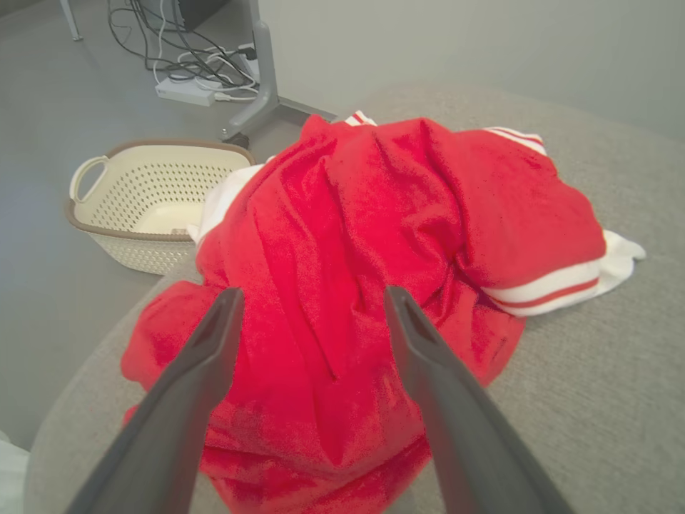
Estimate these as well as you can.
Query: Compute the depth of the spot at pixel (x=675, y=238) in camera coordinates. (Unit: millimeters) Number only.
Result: 219
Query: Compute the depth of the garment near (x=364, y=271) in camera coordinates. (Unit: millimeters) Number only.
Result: 166
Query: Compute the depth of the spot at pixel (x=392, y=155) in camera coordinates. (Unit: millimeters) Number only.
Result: 183
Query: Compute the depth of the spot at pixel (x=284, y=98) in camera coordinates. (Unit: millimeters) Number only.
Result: 895
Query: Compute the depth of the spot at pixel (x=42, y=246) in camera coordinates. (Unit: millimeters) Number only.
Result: 661
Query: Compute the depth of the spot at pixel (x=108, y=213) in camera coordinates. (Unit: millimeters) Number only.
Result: 644
